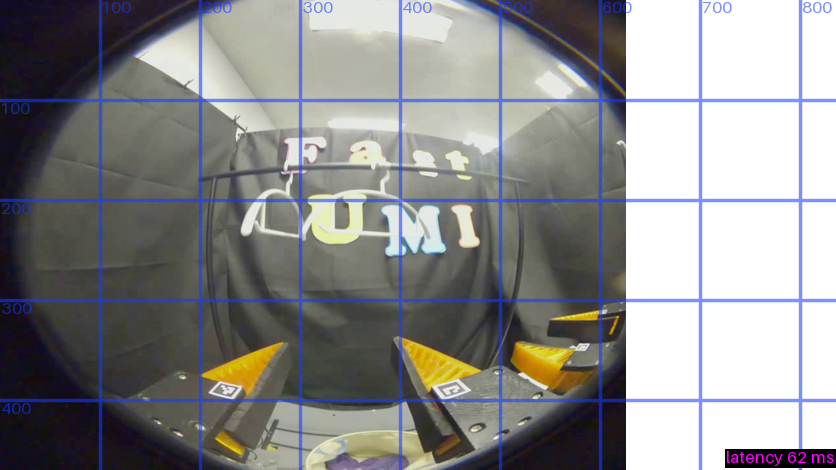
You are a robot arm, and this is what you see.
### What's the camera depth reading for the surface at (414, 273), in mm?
971 mm

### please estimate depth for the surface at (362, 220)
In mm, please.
1155 mm

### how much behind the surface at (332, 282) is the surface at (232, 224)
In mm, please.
201 mm

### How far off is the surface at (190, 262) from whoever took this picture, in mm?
951 mm

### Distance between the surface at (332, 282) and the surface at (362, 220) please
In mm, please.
431 mm

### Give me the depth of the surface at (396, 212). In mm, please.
1111 mm

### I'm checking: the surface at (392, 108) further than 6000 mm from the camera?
No

